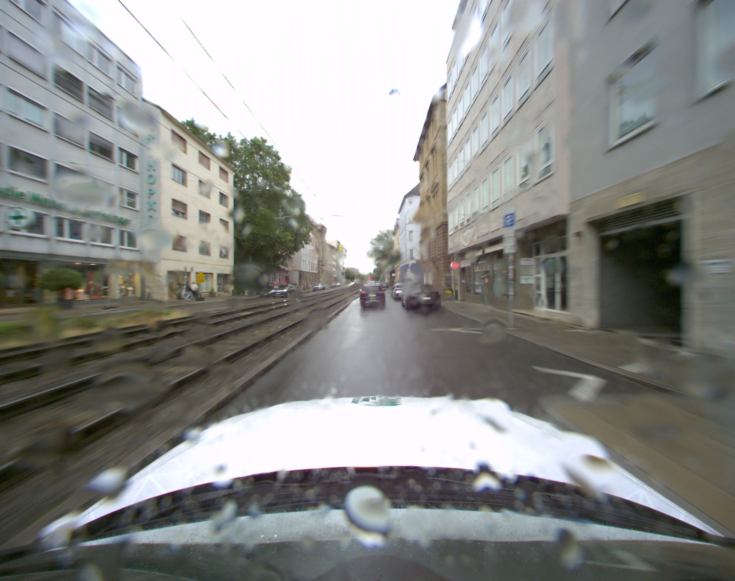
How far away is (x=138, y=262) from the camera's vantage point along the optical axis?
25.8m

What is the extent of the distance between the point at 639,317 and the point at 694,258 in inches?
165

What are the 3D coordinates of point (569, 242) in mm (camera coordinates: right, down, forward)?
(6231, -1461, 9174)

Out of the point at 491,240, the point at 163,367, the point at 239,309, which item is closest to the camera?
the point at 163,367

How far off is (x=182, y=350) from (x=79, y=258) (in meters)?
20.9

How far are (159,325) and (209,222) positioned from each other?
26.6m

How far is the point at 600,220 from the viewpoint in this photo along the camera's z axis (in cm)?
829

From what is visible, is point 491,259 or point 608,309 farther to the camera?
point 491,259

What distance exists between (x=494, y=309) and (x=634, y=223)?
654 cm

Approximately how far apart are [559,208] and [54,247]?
2747 cm

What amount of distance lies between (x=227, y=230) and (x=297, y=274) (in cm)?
3148

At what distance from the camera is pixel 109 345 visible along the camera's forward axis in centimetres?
807

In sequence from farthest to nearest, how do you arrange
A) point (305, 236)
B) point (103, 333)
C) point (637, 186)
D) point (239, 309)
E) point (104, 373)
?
point (305, 236) > point (239, 309) > point (103, 333) > point (637, 186) > point (104, 373)

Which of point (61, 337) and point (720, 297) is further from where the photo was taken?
point (61, 337)

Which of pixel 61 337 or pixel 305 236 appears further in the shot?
pixel 305 236

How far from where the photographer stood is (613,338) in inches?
285

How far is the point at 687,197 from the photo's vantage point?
18.5 feet

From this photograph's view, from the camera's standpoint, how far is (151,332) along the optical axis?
10098 millimetres

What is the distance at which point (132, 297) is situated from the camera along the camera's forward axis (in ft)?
82.8

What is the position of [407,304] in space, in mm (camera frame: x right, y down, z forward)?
(2272, 779, 16892)

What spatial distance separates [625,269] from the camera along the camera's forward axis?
29.3 ft

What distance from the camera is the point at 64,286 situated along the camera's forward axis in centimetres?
1845

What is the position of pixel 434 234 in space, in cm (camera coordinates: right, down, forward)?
(660, -541, 2940)
